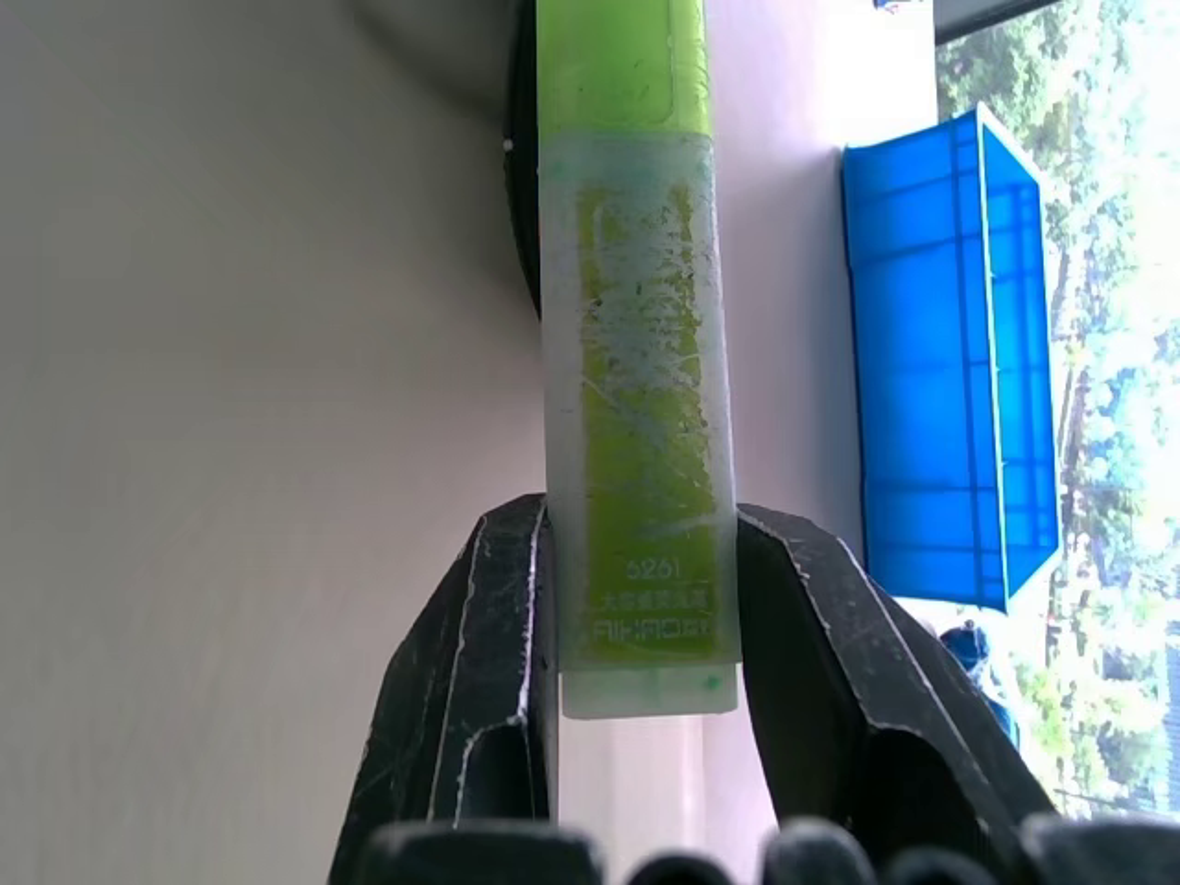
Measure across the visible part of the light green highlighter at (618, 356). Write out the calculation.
Real size ≈ 2.3 cm
Edge pixels: (546, 359), (723, 352)
Size in pixels = √((723 − 546)² + (359 − 352)²) = 177 px
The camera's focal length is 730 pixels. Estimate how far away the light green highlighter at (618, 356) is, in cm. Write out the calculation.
Depth = focal length × real size ÷ size in pixels = 730 × 2.3 ÷ 177 = 9.5 cm
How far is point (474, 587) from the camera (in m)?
0.07
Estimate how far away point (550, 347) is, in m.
0.10
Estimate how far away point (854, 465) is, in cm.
48.0
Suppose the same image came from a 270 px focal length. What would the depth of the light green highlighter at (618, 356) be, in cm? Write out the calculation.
Depth = focal length × real size ÷ size in pixels = 270 × 2.3 ÷ 177 = 3.5 cm
